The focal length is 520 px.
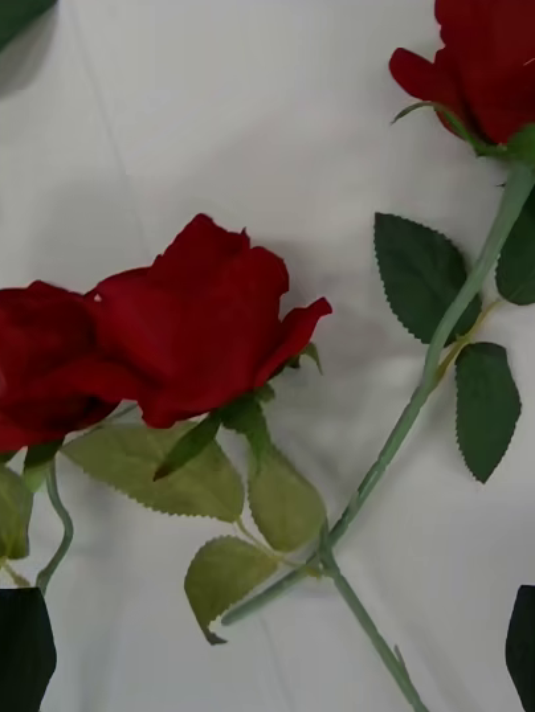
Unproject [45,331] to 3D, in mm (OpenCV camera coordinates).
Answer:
(-84, -9, 196)

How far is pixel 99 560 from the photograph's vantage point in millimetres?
284

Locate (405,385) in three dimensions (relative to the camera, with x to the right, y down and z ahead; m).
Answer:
(0.057, 0.012, 0.214)

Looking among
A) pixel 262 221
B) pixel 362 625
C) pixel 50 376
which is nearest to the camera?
pixel 50 376

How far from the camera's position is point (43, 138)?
24.0 centimetres

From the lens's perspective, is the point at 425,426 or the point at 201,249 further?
the point at 425,426

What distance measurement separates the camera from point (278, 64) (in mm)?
202

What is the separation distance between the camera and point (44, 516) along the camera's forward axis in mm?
289

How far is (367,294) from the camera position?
21.1cm

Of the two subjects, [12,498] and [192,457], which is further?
[12,498]

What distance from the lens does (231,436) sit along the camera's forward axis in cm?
24.2

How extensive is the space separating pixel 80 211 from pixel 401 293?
15.2 cm

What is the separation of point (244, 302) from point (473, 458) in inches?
4.37

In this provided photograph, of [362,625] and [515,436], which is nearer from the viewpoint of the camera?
[515,436]

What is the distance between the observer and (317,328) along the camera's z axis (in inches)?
8.67

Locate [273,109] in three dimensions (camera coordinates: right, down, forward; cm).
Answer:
(0.2, -9.9, 20.6)

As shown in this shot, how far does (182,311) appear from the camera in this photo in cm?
16.8

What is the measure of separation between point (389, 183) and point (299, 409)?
10.1 centimetres

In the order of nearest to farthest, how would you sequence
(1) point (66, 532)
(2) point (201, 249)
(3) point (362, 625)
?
(2) point (201, 249) → (3) point (362, 625) → (1) point (66, 532)

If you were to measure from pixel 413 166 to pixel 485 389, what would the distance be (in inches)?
3.51

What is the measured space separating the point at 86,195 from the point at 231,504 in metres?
0.154

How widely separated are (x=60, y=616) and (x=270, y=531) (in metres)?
0.178

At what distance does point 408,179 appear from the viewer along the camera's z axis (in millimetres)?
197
